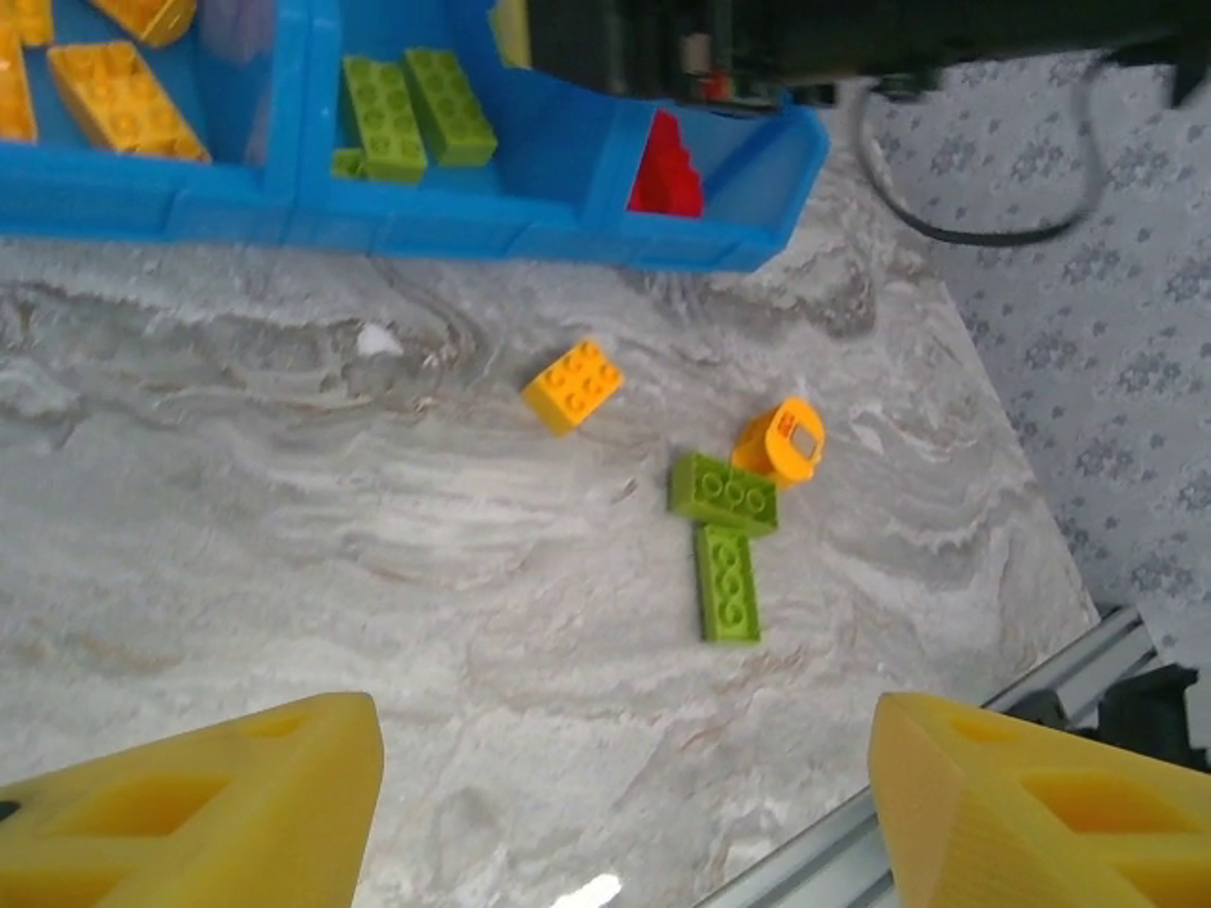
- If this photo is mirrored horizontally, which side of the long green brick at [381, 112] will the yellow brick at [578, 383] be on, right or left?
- Left.
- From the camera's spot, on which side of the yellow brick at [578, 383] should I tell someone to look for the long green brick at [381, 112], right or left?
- Left.
